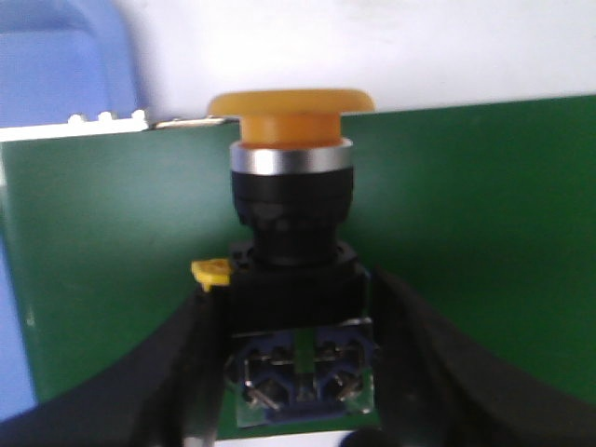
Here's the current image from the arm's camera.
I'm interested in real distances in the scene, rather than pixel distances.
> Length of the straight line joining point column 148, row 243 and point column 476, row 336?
15.4 centimeters
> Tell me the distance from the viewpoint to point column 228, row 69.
25.5 centimeters
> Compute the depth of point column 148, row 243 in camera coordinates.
20.3 centimeters
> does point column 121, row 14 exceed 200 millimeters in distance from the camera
yes
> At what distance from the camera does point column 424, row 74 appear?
25.6 centimeters
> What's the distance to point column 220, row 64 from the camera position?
25.5 centimeters
